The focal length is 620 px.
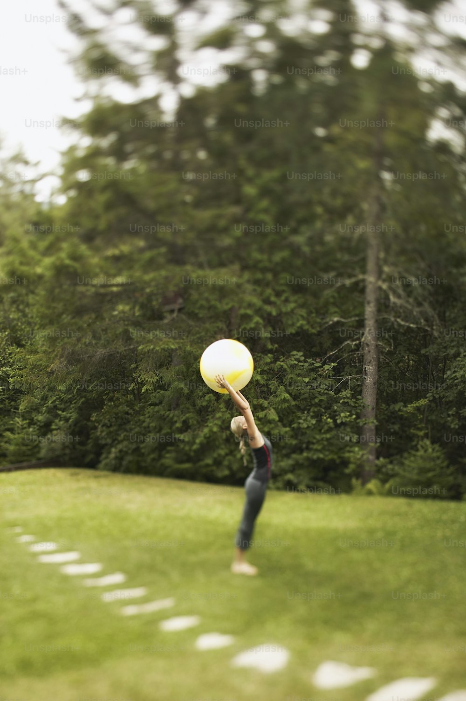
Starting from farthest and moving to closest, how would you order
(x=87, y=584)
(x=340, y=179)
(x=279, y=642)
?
(x=340, y=179) > (x=87, y=584) > (x=279, y=642)

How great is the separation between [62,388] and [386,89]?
8622 mm

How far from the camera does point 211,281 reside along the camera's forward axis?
12016 millimetres

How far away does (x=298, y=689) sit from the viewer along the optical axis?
163 inches

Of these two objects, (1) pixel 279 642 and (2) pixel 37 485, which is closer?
(1) pixel 279 642

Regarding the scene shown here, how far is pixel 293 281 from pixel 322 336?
1.29 meters

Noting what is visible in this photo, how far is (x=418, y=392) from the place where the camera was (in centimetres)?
1248

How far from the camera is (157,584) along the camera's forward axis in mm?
5871

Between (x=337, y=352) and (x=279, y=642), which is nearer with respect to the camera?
(x=279, y=642)

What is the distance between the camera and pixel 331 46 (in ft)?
37.4

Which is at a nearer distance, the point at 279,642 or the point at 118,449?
the point at 279,642

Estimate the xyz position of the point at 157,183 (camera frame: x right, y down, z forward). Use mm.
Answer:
(-1497, -3307, 12297)

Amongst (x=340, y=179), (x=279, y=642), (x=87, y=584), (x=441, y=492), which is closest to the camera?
(x=279, y=642)

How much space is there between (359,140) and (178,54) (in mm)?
3968

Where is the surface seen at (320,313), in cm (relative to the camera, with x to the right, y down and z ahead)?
(180, -76, 1273)

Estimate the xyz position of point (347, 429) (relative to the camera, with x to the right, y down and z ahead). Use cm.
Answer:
(207, 143, 1121)

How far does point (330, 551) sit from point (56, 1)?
37.7 feet

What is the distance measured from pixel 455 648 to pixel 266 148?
9731mm

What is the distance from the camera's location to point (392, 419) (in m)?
12.2

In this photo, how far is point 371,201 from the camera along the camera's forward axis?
1182 cm

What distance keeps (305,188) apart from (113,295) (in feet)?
14.3

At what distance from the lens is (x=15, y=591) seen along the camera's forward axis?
5785 millimetres

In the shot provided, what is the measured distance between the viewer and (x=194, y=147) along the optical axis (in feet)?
40.5
